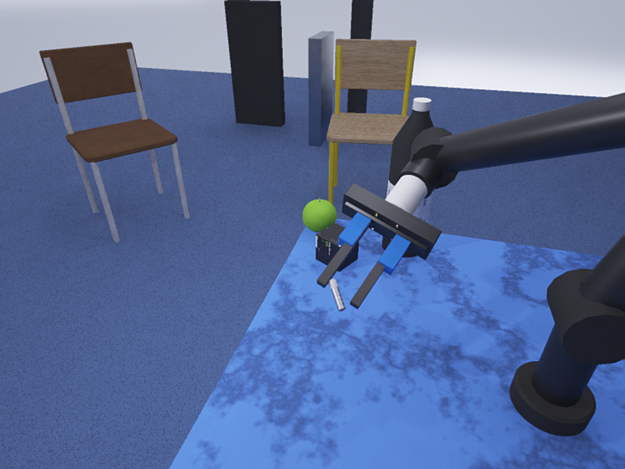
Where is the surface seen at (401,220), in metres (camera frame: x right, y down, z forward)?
(0.127, -0.021, 0.600)

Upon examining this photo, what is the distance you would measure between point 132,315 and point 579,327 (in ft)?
5.284

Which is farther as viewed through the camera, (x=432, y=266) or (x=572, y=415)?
(x=432, y=266)

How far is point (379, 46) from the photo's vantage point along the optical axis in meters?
2.214

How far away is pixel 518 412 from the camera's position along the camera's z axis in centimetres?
56.9

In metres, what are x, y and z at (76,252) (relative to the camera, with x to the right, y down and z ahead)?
(-1.153, 0.090, 2.058)

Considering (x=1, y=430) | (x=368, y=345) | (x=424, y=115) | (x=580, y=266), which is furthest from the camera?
(x=1, y=430)

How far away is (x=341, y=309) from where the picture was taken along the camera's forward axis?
0.554 meters

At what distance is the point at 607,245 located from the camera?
2.109 metres

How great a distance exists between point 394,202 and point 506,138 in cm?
16.8

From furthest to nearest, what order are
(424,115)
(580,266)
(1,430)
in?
(1,430) > (580,266) > (424,115)

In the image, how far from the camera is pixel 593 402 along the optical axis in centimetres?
54.6

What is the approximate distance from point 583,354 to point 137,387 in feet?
4.386

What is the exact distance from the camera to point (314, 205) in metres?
0.923

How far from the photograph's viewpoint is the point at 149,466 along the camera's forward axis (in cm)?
118.4

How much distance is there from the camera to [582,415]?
531 mm

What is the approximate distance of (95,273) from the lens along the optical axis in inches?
75.49

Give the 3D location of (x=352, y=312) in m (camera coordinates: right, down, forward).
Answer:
(0.070, 0.136, 0.739)

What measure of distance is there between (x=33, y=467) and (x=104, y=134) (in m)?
1.515

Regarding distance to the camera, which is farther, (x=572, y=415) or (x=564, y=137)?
(x=572, y=415)

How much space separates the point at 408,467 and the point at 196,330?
1.248 metres

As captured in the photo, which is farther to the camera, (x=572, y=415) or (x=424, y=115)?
(x=424, y=115)

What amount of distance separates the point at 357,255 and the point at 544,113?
441 millimetres
